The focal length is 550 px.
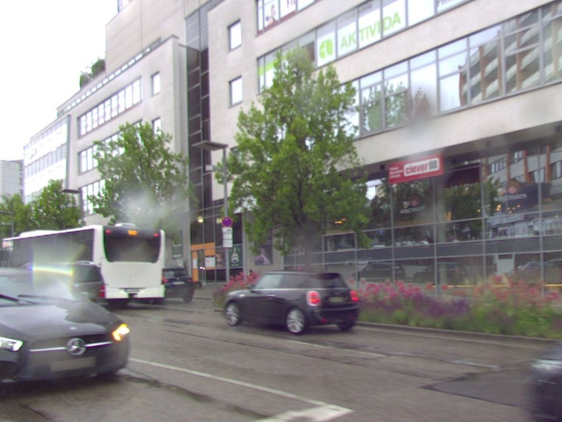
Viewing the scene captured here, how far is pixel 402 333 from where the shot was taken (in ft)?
41.9

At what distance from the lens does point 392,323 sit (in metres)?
12.9

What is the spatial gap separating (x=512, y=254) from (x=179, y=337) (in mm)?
16346

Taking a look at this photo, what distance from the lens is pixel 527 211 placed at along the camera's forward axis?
69.4 ft

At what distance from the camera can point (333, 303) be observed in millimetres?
11373

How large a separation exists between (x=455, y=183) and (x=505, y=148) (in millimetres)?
3055

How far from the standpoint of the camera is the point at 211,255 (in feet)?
136

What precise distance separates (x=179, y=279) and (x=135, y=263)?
144 inches

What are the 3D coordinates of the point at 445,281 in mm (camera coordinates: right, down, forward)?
(7575, 3151, 24398)

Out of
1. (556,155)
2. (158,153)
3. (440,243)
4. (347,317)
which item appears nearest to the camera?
(347,317)

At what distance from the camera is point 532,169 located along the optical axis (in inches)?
852

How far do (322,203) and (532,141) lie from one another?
9555 millimetres

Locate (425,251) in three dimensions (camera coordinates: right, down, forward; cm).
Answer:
(687, 186, 2536)

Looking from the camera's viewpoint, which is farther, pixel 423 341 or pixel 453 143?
pixel 453 143

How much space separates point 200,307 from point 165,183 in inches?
780

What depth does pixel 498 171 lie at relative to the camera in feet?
75.9

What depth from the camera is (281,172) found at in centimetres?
2214

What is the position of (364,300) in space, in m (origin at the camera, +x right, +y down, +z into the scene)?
(1.82, 1.89, 11.70)

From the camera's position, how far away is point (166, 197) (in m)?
40.3

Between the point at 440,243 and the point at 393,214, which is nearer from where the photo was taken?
the point at 440,243

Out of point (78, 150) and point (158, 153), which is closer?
point (158, 153)

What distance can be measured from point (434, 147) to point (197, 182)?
25373 millimetres

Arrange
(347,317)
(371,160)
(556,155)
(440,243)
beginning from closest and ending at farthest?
1. (347,317)
2. (556,155)
3. (440,243)
4. (371,160)
